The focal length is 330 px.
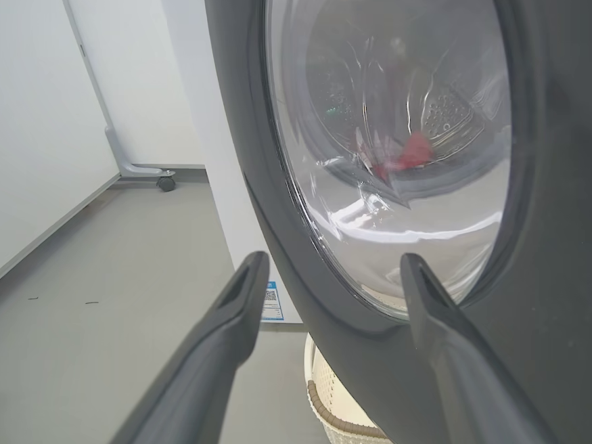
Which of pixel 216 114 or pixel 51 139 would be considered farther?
pixel 51 139

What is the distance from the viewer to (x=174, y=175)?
1.309m

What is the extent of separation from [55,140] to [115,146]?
0.771ft

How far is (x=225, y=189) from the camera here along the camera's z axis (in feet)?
1.626

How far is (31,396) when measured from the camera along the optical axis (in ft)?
1.993

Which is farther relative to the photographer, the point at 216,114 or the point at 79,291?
the point at 79,291

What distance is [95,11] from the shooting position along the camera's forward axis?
1015mm

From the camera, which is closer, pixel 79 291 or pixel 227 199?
pixel 227 199

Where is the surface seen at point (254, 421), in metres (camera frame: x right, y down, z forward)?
(-0.065, 0.316, 0.520)

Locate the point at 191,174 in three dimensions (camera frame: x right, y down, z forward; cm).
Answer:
(-38.5, -17.5, 129.3)

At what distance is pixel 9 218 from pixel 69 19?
0.612m

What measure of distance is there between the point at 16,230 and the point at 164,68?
600 millimetres

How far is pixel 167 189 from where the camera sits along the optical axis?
4.258ft

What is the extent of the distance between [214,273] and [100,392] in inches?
12.89

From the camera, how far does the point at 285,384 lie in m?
0.567

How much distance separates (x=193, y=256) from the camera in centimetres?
92.0

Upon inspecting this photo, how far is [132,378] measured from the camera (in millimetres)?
620

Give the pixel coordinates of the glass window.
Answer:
(395, 139)
